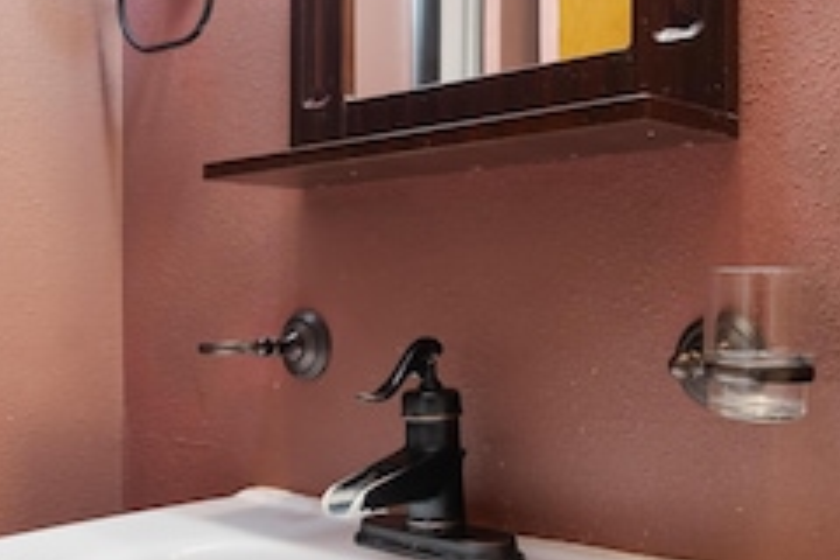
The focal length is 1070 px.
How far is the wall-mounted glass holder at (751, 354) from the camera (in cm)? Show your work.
Edge pixels: (742, 265), (742, 423)
Real size: about 11.0 cm
Size in pixels = 423 - 265 = 158 px
Depth = focal length * real size / size in pixels = 1070 * 11.0 / 158 = 74.5 cm
